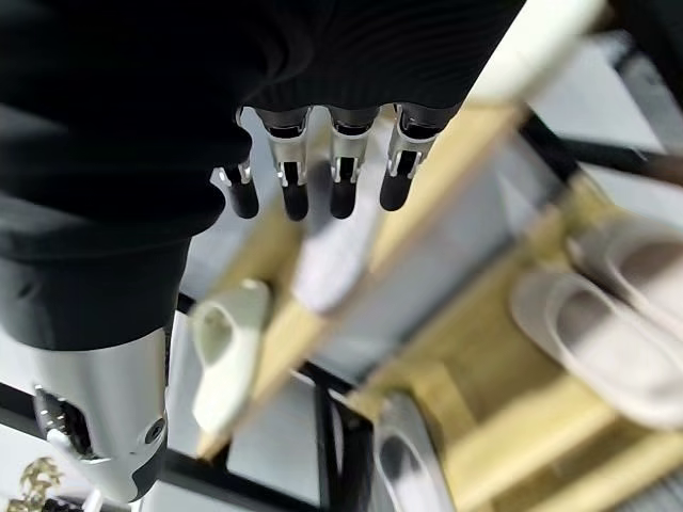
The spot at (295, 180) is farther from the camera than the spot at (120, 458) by 85 millimeters.
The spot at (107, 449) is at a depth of 80 millimeters.
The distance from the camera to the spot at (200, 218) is 66 millimeters.
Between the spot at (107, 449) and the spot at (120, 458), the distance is 5 millimeters.
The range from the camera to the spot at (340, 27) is 61 millimeters.
